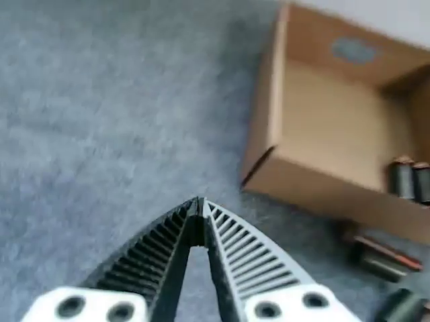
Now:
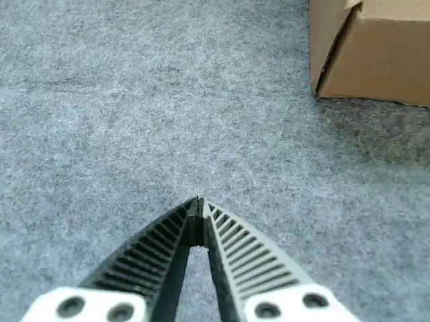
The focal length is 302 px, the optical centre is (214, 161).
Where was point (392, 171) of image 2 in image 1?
hidden
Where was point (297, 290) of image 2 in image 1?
on the gripper
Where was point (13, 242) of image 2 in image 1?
out of view
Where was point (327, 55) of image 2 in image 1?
[252, 166]
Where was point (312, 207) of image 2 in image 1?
hidden
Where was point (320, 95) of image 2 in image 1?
[244, 188]
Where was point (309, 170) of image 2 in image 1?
hidden
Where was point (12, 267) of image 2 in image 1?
out of view
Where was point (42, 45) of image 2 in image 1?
[32, 90]
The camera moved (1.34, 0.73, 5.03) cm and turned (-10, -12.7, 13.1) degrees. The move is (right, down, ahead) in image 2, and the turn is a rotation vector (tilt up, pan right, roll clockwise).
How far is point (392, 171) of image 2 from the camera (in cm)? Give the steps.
Same point in image 1: hidden, so can't triangulate
Estimated depth ≈ 15.8 cm
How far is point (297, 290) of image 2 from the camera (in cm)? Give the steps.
Same point in image 1: it moves with the camera, so can't triangulate
Estimated depth ≈ 7.5 cm
